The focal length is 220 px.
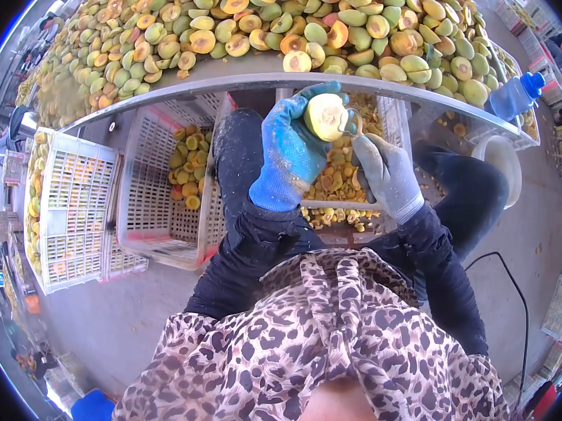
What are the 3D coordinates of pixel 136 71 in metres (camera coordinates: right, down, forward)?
(-0.405, -0.379, 0.401)

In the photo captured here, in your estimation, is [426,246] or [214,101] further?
[214,101]

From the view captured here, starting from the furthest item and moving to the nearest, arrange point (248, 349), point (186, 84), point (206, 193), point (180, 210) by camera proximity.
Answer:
point (180, 210), point (206, 193), point (186, 84), point (248, 349)

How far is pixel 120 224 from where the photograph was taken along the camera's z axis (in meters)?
0.554

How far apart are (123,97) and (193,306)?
0.580m

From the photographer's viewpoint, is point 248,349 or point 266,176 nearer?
point 248,349

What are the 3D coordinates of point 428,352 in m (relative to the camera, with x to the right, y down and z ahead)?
(0.133, 0.131, 0.130)

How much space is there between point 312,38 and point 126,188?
0.673m

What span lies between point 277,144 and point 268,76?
224 millimetres

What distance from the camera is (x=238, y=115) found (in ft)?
1.276

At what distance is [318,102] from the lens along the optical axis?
227 millimetres

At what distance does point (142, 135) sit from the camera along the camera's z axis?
0.609m

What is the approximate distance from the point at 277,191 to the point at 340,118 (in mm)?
121

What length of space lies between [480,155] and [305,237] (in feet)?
2.132

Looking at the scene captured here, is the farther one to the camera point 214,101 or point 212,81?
point 214,101

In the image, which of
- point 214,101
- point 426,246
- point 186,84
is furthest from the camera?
point 214,101

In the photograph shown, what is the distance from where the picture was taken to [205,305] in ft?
0.848

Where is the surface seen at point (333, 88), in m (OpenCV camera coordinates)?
(0.064, -0.152, 0.231)

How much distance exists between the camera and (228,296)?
0.267 m

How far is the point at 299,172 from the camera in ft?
0.794

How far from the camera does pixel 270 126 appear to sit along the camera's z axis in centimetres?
21.7

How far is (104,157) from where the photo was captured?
1.675ft

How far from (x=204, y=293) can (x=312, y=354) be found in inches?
6.93
